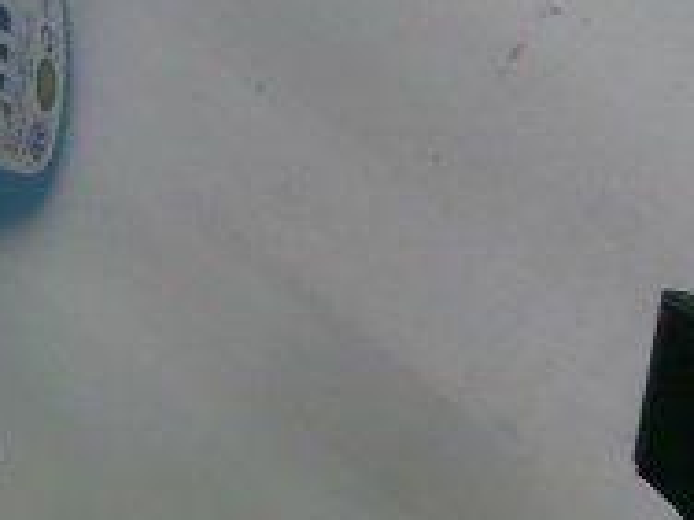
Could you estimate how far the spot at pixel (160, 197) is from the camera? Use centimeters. 18
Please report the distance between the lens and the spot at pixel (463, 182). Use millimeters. 183
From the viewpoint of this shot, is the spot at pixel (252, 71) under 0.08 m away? no
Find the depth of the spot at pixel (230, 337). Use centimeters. 18
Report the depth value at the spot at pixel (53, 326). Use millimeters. 177
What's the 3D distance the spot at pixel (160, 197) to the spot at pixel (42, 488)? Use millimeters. 72
